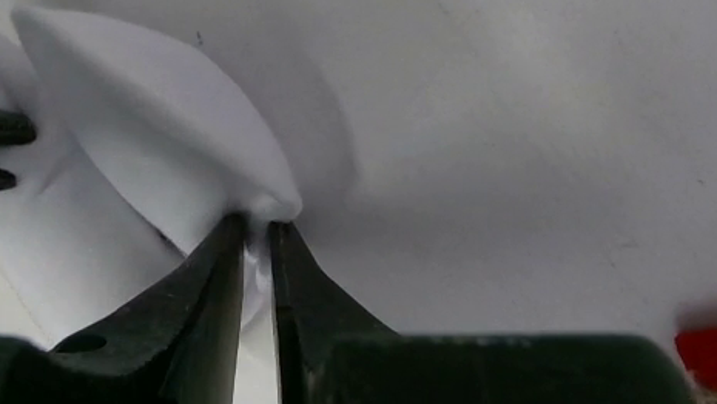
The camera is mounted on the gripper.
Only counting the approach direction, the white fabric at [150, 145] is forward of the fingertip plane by 0.3 in.
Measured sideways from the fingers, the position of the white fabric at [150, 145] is 0.9 in left.
